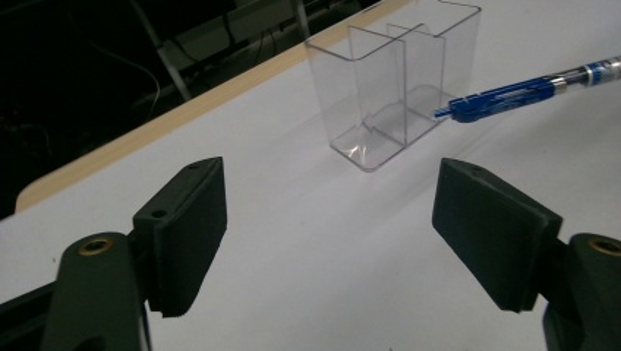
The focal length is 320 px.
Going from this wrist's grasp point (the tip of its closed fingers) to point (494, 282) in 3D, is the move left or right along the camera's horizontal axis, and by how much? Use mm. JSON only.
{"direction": "right", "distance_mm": 38}

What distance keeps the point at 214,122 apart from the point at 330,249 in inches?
9.22

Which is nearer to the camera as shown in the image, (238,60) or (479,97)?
(479,97)

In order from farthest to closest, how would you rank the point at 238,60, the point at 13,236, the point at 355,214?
the point at 238,60
the point at 13,236
the point at 355,214

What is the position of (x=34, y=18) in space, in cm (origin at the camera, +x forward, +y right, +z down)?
(112.3, -98.1, -56.0)

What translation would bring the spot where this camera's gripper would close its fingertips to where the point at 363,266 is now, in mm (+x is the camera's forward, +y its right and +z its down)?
(101, 26, 59)

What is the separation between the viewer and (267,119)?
1.180 ft

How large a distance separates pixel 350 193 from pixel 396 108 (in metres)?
0.075

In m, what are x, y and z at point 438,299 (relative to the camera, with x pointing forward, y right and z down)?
(0.187, 0.076, 0.073)

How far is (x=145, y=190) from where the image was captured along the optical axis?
322 mm

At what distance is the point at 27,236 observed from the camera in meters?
0.314

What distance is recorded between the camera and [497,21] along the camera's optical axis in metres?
0.398

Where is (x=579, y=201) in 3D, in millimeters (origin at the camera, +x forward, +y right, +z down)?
(209, 178, 17)

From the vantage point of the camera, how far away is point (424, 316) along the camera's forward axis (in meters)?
0.182

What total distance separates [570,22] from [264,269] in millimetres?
428

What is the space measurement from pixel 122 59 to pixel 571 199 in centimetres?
170.6

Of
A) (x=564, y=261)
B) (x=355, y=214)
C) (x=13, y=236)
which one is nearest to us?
(x=564, y=261)

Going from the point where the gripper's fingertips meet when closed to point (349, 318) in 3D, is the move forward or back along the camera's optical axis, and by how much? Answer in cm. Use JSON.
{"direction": "forward", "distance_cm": 8.0}

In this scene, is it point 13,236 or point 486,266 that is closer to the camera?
point 486,266

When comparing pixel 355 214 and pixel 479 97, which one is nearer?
pixel 479 97

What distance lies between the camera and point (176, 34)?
1.398m

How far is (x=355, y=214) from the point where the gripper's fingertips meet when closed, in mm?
137

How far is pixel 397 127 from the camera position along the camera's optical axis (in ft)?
0.842

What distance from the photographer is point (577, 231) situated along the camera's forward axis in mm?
196

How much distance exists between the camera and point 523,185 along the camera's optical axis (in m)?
0.227

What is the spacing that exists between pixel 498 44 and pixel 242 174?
1.053ft

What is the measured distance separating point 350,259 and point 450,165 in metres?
0.136
